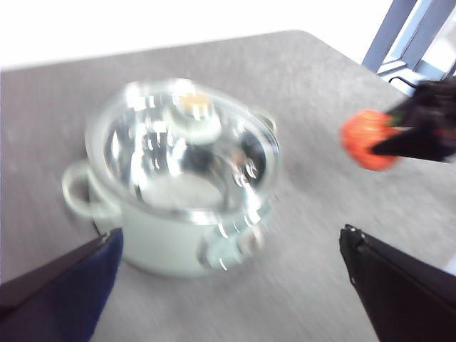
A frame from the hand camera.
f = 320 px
(1) If this photo were rotated 90 degrees clockwise, would the pumpkin end up nearer the top or bottom?
Solution: bottom
(2) A puck slides from the pumpkin horizontally toward the right border of the image. Will it go over the image's central vertical line?
Solution: no
